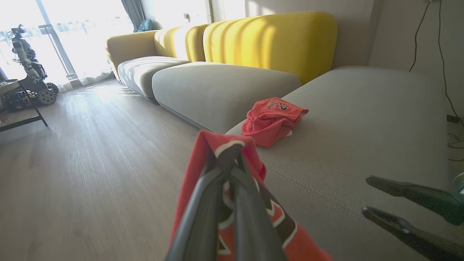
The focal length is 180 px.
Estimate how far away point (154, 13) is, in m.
2.924
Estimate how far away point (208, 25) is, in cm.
181.1
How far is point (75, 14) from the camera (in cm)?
264.7
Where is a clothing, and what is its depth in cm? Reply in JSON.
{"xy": [274, 116], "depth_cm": 46.3}
